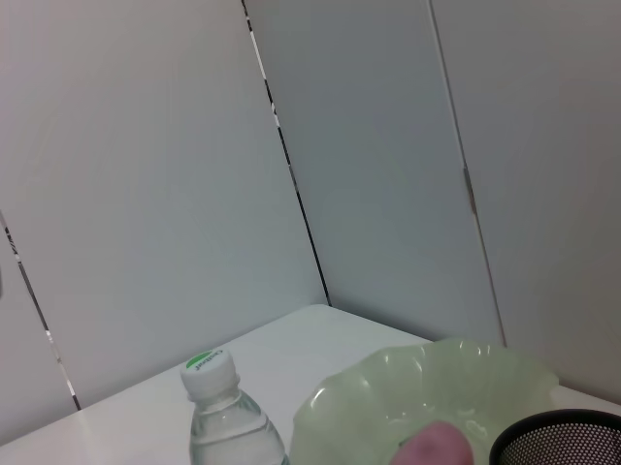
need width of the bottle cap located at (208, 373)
About 30 mm
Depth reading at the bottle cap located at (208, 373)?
About 348 mm
